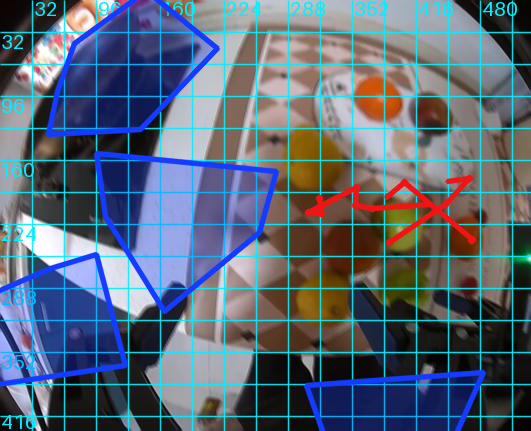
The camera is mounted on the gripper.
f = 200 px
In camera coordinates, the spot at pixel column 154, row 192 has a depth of twenty-four centimetres.
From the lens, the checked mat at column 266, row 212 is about twenty-three centimetres away.
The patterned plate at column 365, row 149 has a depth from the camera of twenty-two centimetres.
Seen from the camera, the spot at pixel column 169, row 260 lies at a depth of twenty-three centimetres.
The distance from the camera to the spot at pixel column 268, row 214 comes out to twenty-three centimetres.
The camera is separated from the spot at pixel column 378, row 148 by twenty-two centimetres.
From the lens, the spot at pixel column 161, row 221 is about twenty-four centimetres away.
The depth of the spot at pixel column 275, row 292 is twenty-two centimetres.
